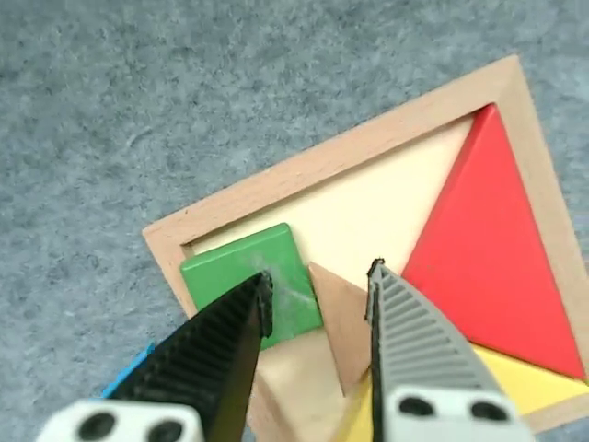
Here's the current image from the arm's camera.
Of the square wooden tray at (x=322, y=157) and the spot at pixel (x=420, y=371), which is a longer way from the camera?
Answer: the square wooden tray at (x=322, y=157)
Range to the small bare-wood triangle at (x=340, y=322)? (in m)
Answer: about 0.134 m
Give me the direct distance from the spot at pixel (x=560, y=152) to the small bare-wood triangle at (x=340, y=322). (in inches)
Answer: about 3.4 in
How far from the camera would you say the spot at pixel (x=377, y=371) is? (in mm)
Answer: about 86 mm
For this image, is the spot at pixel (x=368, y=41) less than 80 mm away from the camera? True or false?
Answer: false
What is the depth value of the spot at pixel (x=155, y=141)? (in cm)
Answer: about 13.3 cm
